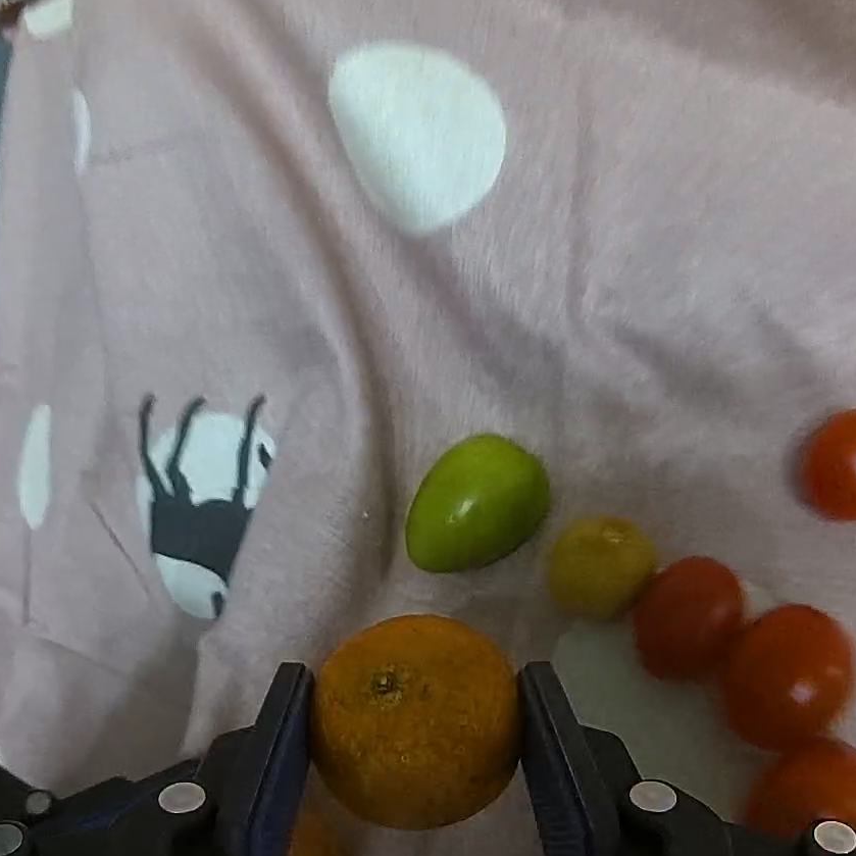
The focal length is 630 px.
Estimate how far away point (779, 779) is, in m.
0.101
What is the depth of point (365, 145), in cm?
18.2
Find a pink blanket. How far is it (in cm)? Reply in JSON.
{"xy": [637, 146], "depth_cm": 16.5}
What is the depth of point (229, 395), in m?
0.207
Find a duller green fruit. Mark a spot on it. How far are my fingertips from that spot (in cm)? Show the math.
Where the fingertips would meet: pixel (421, 689), depth ≈ 12.9 cm
Duller green fruit: pixel (479, 505), depth ≈ 16.7 cm
Forward = object depth − fingertip depth = 16.7 − 12.9 = 3.8 cm
Right of the fingertips ≈ 1.6 cm
Down from the fingertips ≈ -3.9 cm
Distance = √(forward² + right² + down²) = √(3.8² + 1.6² + (-3.9)²) = 5.7 cm
